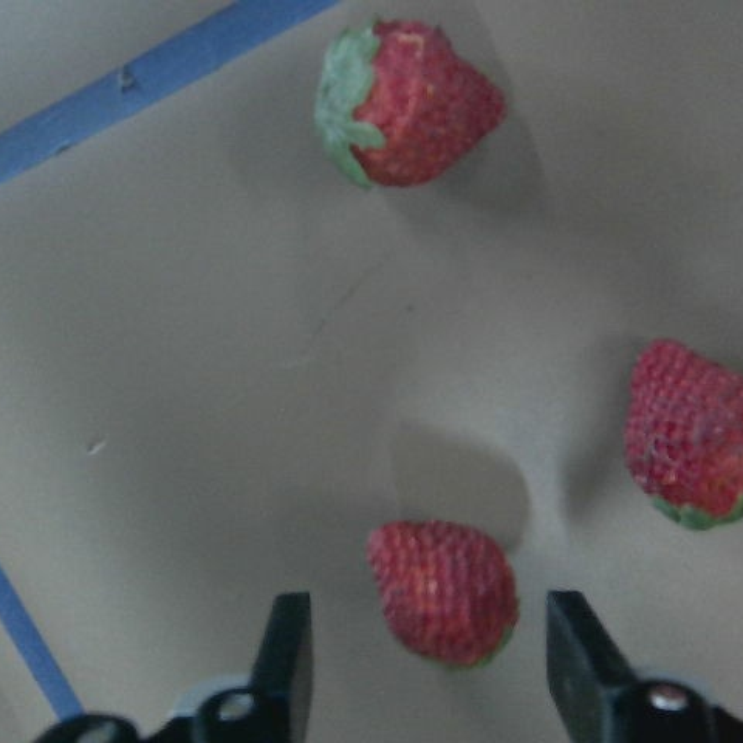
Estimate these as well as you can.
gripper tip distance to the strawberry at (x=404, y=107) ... 110 mm
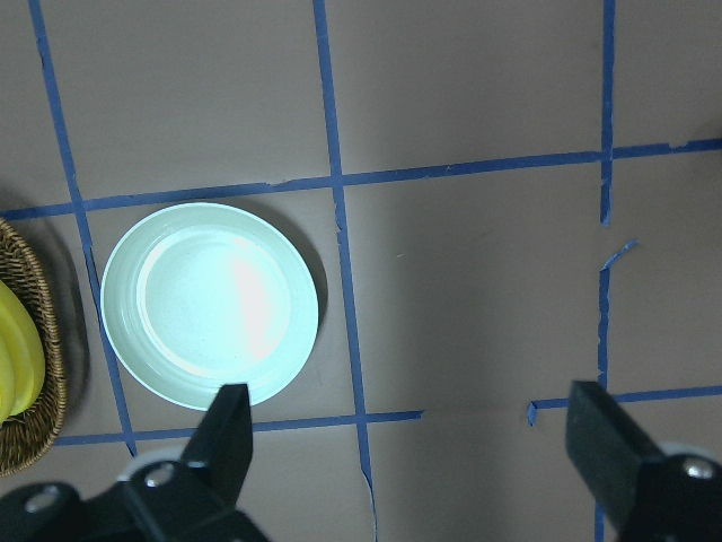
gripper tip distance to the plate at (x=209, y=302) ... 372 mm
